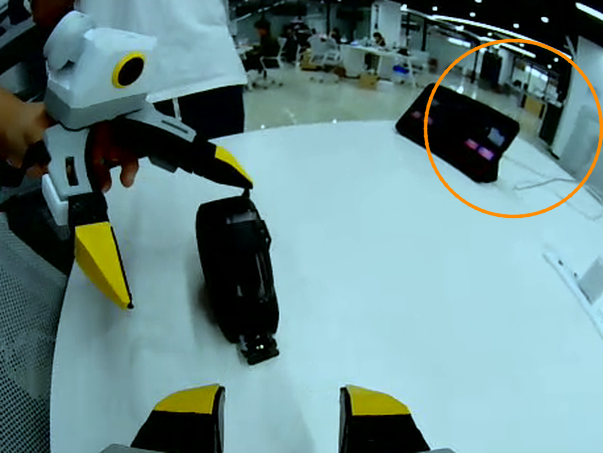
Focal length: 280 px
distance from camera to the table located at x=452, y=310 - 21.8 centimetres.
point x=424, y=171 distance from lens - 40.9 centimetres.
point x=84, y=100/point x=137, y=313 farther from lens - Point x=137, y=313.
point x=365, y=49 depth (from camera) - 339.5 centimetres.
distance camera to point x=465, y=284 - 23.8 centimetres.
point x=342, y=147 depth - 46.9 centimetres.
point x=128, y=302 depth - 12.7 centimetres.
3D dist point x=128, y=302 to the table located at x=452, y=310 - 25.1 centimetres.
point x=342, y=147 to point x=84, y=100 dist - 40.5 centimetres.
